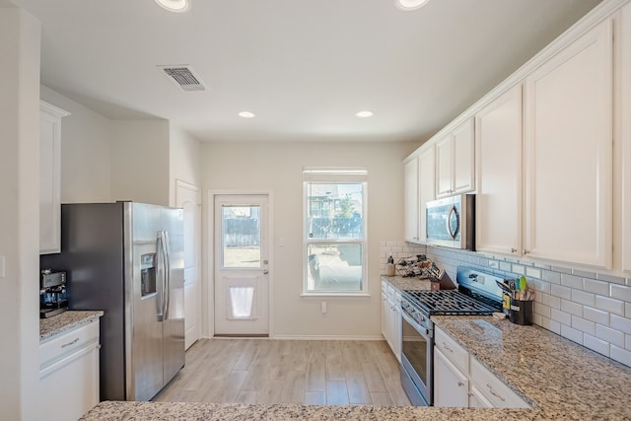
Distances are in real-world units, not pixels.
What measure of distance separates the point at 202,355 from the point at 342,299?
1.82 meters

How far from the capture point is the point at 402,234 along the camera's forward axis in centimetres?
443

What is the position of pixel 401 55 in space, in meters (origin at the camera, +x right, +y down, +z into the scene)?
(0.55, -0.99, 2.14)

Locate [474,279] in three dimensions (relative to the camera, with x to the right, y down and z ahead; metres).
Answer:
(1.39, 0.60, 2.93)

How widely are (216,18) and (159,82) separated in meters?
1.07

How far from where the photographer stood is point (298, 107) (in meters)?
3.12

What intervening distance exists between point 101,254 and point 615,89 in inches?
123

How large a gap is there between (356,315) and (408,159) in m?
2.13

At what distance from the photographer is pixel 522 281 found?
7.11 ft

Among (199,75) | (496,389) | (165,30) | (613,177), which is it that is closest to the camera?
(613,177)

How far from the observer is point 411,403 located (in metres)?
2.77

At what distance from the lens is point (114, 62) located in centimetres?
225

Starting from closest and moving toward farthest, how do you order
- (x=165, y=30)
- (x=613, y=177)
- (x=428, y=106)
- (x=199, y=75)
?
(x=613, y=177)
(x=165, y=30)
(x=199, y=75)
(x=428, y=106)

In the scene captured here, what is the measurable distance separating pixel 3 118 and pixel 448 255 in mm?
3784

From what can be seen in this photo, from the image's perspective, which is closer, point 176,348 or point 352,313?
point 176,348

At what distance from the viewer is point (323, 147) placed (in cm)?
447

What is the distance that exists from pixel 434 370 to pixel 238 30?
8.12ft

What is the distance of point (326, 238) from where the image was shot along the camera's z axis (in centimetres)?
452

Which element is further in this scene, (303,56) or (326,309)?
(326,309)

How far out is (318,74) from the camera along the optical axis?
2408 mm

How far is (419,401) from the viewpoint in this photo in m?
2.54

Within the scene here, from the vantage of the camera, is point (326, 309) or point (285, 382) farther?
point (326, 309)

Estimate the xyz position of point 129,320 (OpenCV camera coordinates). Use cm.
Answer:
(-142, 84, 254)
